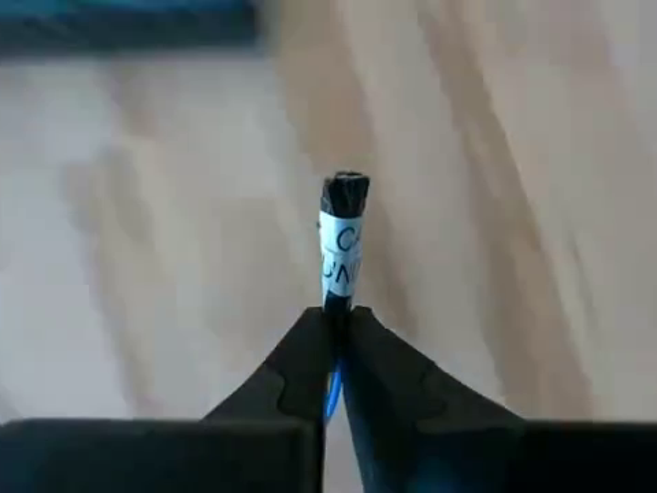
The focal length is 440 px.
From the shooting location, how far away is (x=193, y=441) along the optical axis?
0.111 ft

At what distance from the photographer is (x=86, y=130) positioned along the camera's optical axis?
20.7 cm

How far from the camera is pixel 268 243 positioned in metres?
0.198

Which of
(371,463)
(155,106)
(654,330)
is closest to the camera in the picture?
(371,463)

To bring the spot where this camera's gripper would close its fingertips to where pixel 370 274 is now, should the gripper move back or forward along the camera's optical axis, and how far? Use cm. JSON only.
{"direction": "forward", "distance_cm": 8.4}

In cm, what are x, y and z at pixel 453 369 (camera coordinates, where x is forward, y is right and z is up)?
(19.0, 5.2, -5.1)

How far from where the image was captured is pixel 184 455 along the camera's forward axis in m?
0.034

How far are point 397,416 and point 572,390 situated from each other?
6.09 inches

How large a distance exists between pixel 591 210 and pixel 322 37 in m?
0.136

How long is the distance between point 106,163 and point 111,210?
0.91 inches

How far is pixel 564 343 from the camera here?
18.7 cm

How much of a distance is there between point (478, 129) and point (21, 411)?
0.250 meters

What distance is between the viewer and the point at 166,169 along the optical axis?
20.3 cm

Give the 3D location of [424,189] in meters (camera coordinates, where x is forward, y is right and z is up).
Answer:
(0.195, 0.041, 0.024)

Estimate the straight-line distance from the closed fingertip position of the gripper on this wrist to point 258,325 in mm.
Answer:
93

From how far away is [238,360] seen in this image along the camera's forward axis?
0.196 m

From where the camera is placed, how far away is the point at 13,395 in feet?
0.664

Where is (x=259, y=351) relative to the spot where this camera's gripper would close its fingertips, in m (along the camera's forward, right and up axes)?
(0.086, -0.031, -0.027)

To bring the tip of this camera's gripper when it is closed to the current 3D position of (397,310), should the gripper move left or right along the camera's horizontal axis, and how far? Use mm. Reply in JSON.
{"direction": "right", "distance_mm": 29}

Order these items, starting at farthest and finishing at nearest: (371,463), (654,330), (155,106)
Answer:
(155,106) → (654,330) → (371,463)

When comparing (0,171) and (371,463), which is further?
(0,171)

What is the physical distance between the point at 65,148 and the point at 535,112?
0.217m

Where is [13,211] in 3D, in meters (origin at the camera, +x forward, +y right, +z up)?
(0.208, -0.158, 0.018)

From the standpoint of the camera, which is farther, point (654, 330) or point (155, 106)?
point (155, 106)

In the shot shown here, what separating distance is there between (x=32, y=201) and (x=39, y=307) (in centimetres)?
5.2

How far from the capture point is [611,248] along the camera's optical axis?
0.616 ft

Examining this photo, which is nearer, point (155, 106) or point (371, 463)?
point (371, 463)
